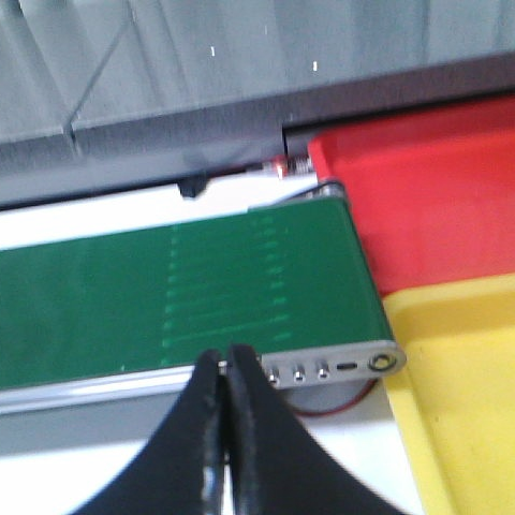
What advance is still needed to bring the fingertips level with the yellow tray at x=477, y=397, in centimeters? around 18.3 cm
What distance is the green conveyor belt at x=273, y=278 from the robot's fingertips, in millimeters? around 243 mm
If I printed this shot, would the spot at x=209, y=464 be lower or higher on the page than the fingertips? lower
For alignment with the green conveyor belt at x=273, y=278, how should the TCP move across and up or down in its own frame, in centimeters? right by 3.1 cm, then down by 7.5 cm
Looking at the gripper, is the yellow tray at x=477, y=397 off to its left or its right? right
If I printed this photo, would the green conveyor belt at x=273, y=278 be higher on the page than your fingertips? yes
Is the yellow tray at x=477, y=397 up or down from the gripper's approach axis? down
